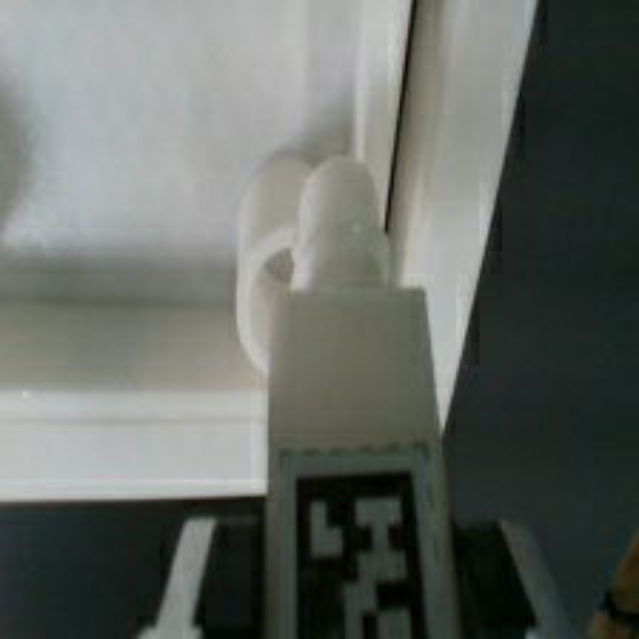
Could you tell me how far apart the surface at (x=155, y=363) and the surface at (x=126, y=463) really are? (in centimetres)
roughly 2.0 centimetres
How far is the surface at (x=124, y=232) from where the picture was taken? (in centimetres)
roughly 14.7 centimetres
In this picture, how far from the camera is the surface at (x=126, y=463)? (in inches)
roughly 5.8 inches
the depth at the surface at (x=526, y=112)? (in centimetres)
roughly 15.0 centimetres
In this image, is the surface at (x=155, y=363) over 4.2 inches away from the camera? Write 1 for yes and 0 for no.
1
